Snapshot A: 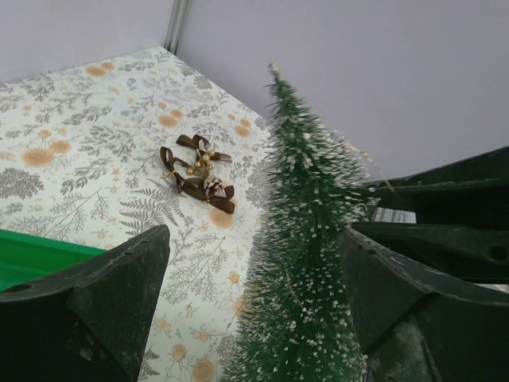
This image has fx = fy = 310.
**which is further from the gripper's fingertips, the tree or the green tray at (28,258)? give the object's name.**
the green tray

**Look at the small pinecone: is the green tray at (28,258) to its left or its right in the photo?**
left

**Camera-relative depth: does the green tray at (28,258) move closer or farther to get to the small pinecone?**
farther

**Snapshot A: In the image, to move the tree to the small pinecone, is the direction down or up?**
up

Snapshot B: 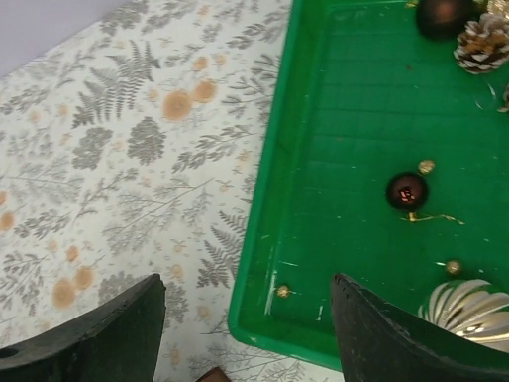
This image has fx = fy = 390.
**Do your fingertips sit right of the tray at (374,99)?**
no

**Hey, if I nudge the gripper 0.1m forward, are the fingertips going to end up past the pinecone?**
no

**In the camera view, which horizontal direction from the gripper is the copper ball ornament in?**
right

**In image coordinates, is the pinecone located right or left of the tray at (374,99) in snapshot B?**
right

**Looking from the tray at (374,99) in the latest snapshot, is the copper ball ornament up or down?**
up

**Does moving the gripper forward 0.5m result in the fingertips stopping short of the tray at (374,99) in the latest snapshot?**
no

